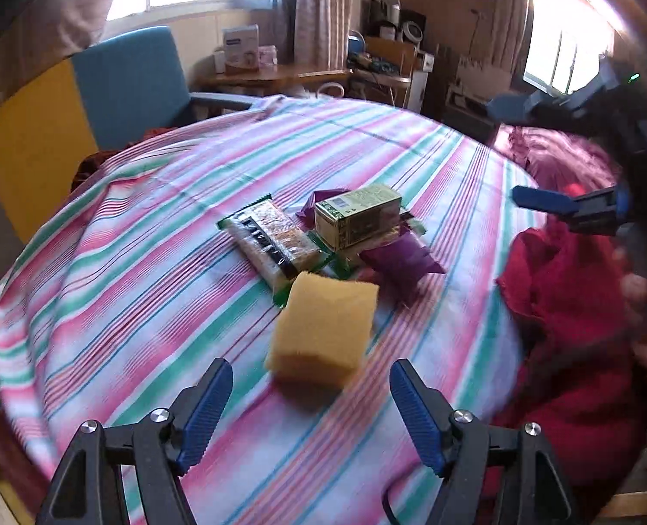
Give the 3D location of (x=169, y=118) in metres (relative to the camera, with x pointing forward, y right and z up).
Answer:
(0.696, -0.506, 0.504)

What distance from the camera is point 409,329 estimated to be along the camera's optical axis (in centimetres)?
19.4

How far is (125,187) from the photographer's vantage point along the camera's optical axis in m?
0.293

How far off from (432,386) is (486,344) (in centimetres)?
6.7

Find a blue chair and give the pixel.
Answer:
(130, 83)

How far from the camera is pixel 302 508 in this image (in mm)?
105

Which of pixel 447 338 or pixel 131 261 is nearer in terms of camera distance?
pixel 447 338

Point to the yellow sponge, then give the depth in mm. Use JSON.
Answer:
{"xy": [323, 329], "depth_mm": 155}

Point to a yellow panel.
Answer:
[30,152]

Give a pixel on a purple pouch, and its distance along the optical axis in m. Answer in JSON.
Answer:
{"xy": [400, 257], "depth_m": 0.200}

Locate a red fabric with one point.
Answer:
(566, 316)

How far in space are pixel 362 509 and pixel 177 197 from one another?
36.3 centimetres

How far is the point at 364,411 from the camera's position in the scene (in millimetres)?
151

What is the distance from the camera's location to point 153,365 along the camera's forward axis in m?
0.156

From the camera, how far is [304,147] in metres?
0.398

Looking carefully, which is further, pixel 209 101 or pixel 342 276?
pixel 209 101

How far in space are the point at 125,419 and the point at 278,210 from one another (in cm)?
22.3

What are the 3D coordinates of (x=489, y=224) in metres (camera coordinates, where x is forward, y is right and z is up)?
(0.301, 0.218, 0.055)

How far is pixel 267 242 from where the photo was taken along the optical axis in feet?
0.720

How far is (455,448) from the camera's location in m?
0.058

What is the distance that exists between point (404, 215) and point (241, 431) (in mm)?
234

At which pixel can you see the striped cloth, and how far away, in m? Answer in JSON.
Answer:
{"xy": [143, 290], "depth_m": 0.201}

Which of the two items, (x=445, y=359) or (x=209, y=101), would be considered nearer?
(x=445, y=359)
